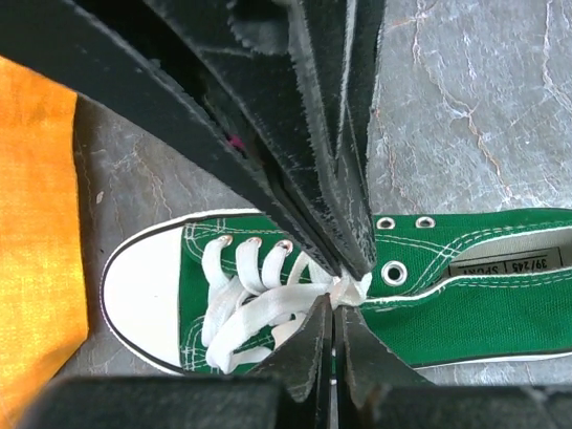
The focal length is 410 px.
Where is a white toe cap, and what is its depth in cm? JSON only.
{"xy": [139, 288], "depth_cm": 20.3}
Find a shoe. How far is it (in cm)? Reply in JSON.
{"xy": [533, 283], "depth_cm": 15.7}
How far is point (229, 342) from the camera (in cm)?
15.3
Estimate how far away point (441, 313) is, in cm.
17.1
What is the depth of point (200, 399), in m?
0.033
